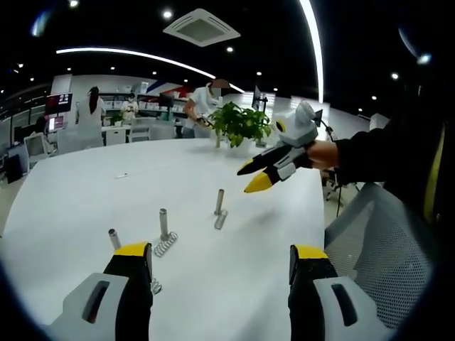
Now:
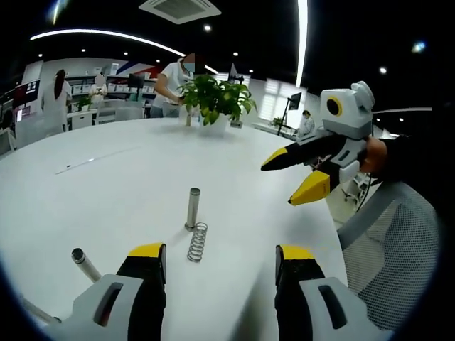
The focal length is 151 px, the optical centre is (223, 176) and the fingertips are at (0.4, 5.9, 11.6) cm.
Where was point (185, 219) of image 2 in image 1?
[214, 208]
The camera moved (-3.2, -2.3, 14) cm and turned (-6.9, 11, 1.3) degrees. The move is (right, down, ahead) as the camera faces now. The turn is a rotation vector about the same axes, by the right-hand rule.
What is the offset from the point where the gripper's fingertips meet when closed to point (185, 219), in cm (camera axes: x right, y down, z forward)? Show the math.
Match in image 1: (214, 208)
Lens distortion: small
With the camera's turn undone = (214, 208) rotated by (6.9, -11, -1.3) degrees = (185, 191)
Parallax in y = 191 - 219 = -28 px
Pixels from centre = 191 - 176 = 15 px
Depth = (focal length * move down - pixels from centre * move ahead) / parallax = (151 * (-2.3) - 15 * 14) / (-28) = (-347.3 - 210) / (-28) = -557.3 / (-28) = 19.9 cm
Right of the camera: about -5.4 cm
Down from the camera: about 6.0 cm
From the fingertips = (right, down, depth) - fingertips = (-5.4, 6.0, 19.9) - (0.4, 5.9, 11.6) = (-5.8, 0.1, 8.3) cm
Between the fingers? no
